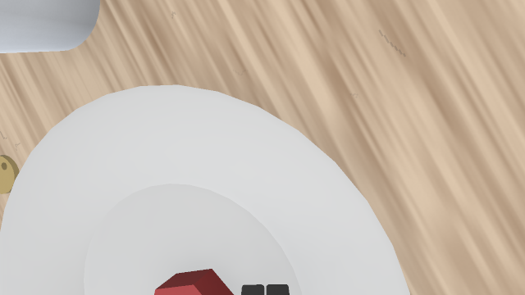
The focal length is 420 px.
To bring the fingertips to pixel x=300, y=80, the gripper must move 1.4 cm to the right, 8.2 cm up and 1.6 cm forward.
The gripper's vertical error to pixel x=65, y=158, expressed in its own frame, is 4.7 cm up.
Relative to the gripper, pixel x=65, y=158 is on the left.
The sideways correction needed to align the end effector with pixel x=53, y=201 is 10.0 cm to the left.
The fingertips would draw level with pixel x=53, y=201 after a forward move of 3.9 cm.
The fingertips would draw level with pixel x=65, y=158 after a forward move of 3.6 cm.
